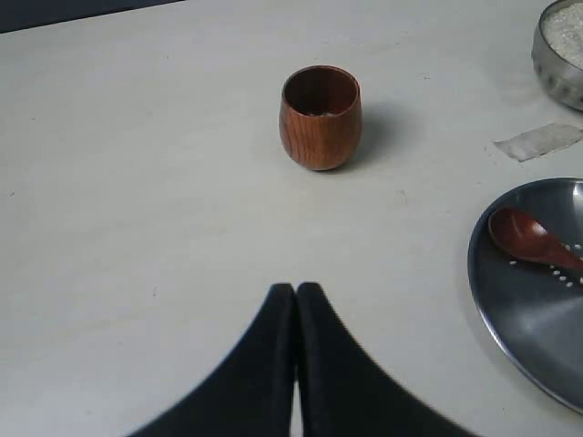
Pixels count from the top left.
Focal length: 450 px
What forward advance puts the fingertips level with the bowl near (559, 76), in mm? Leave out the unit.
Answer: 350
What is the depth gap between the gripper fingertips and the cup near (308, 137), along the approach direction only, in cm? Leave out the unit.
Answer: 27
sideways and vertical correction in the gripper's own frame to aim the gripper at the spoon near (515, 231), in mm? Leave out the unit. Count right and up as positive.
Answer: +180, -81
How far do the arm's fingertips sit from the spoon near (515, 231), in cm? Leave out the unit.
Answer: 30
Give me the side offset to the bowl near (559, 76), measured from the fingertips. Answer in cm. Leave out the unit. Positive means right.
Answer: +26
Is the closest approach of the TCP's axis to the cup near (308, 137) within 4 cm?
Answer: Yes.
